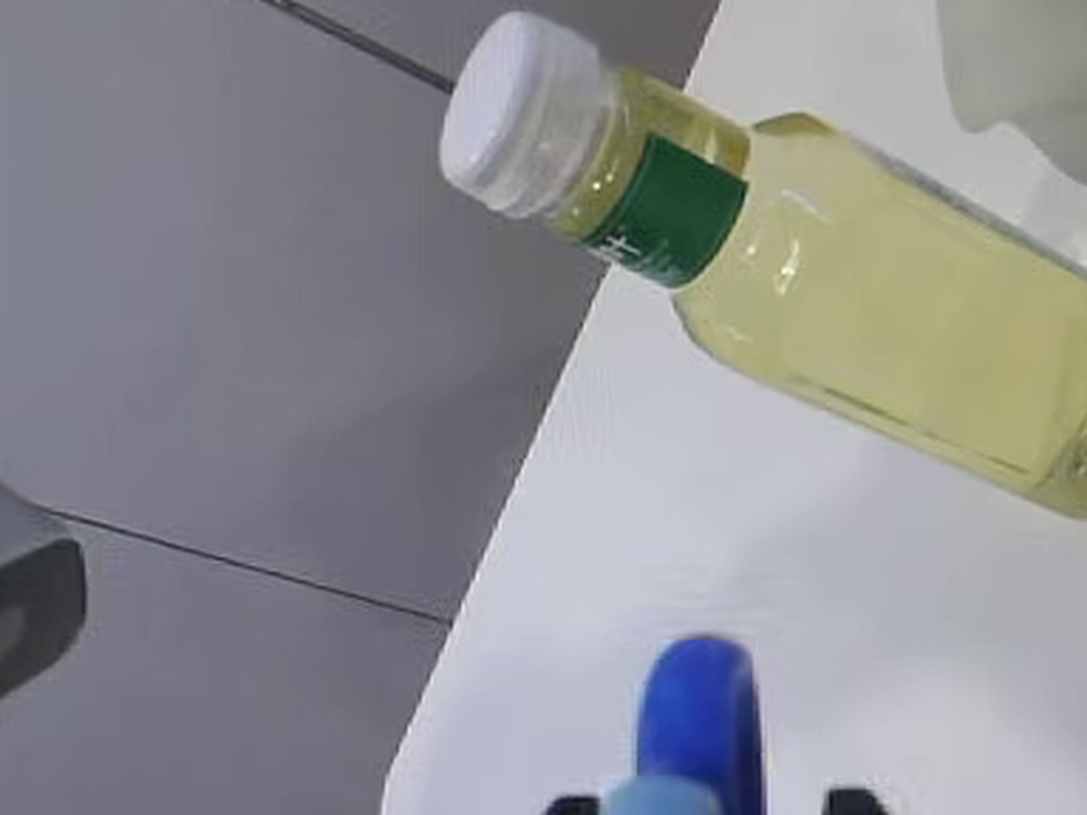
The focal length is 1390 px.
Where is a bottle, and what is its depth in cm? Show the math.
Position in the image: (816, 267)
Edges: (756, 376), (875, 154)
Size in pixels = √((875 - 756)² + (376 - 154)²) = 252 px
Actual size ≈ 5.8 cm
Distance = focal length · actual size / size in pixels = 1390 · 5.8 / 252 = 32.0 cm
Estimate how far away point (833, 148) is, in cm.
32.1
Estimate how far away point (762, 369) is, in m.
0.335
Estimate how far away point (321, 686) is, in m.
1.138
